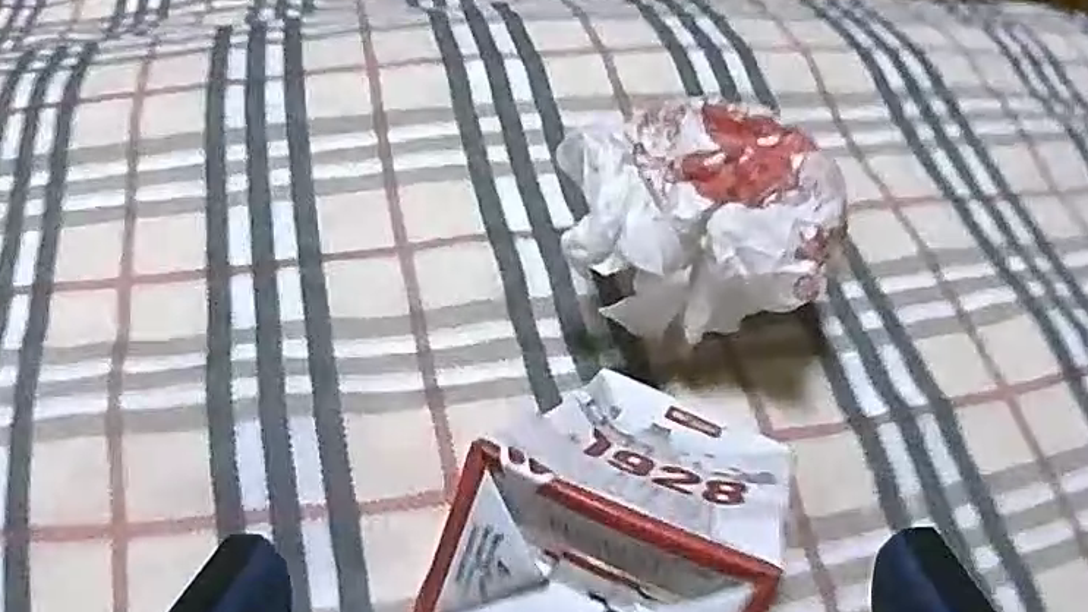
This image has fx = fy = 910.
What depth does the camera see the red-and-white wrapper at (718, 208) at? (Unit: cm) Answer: ~20.6 cm
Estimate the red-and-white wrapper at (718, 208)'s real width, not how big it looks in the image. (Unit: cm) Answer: ~6.7 cm
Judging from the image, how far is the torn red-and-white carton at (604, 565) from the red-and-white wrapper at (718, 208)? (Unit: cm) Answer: ~10.8 cm
